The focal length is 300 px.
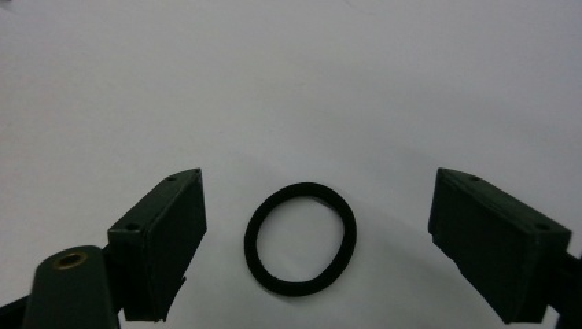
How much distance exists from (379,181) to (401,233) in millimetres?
25

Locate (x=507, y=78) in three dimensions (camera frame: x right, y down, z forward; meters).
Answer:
(0.118, -0.047, 0.161)

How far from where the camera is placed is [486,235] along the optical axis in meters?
0.071

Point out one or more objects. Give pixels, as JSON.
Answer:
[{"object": "thin black rubber ring", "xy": [299, 239]}]

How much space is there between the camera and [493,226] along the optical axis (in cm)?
6.9

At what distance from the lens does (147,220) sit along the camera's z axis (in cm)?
6.4

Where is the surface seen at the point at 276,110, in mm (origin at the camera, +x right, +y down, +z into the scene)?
(-7, -28, 157)

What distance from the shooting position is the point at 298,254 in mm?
122

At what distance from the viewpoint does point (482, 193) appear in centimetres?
7.4

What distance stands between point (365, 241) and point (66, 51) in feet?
0.685

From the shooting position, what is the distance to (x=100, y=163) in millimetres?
146

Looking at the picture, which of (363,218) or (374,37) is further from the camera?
(374,37)

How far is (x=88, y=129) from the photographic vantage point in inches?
6.15

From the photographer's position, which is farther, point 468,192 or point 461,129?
point 461,129

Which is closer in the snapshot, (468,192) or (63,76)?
(468,192)

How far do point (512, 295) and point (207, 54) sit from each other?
177 mm

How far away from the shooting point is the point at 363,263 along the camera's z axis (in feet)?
0.393

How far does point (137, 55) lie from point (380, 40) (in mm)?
147
